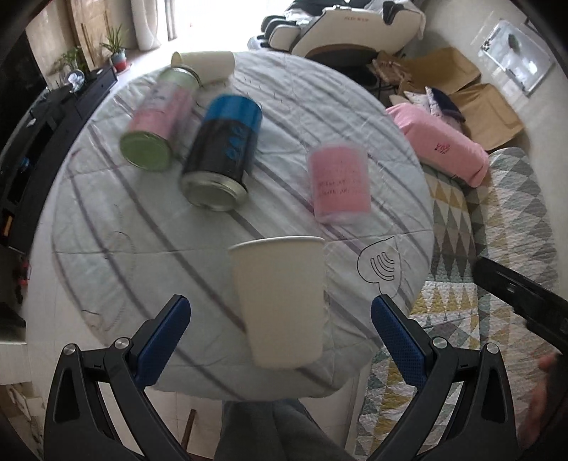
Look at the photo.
[request] I want to know how far the pink cup @ column 339, row 184 is from the camera. (in cm)
[reply] around 18.4 cm
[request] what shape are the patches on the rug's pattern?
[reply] Many of the patches on the rug are triangles.
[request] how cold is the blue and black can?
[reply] Can't tell its temperature from a photo.
[request] I need the actual distance from the blue can @ column 223, row 149 to the round table @ column 106, row 249, not the on-screen one. (in cm)
[reply] around 15.8 cm
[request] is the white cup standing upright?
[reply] Yes, the white cup is standing upright.
